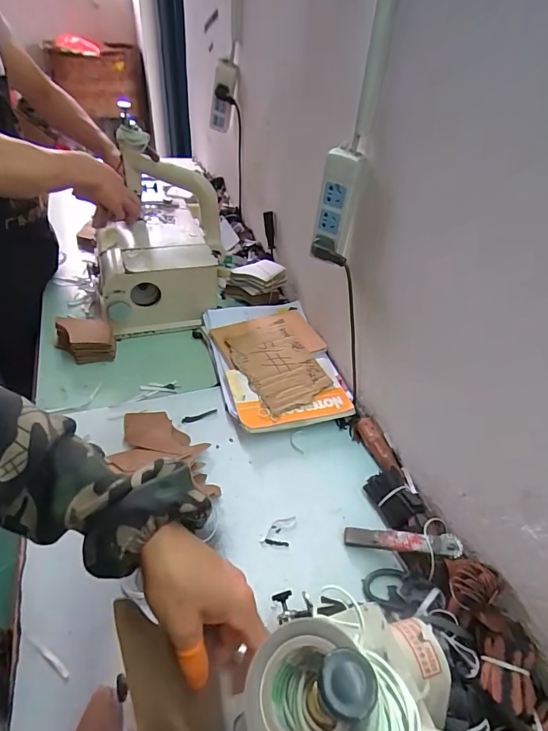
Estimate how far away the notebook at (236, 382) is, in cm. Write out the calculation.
Edges: (257, 306), (293, 429)
Physical size across the view ≈ 24.8 cm
Size in pixels = √((293 - 257)² + (429 - 306)²) = 128 px
Focal length ≈ 410 px
Depth = focal length × physical size / size in pixels = 410 × 24.8 / 128 = 79.4 cm
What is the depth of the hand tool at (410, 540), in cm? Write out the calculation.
Edges: (343, 538), (463, 547)
Physical size across the view ≈ 16.1 cm
Size in pixels = √((463 - 343)² + (547 - 538)²) = 120 px
Depth = focal length × physical size / size in pixels = 410 × 16.1 / 120 = 55.0 cm
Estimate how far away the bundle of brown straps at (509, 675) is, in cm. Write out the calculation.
Edges: (508, 618), (518, 717)
Physical size across the view ≈ 10.9 cm
Size in pixels = √((518 - 508)² + (717 - 618)²) = 100 px
Depth = focal length × physical size / size in pixels = 410 × 10.9 / 100 = 44.7 cm
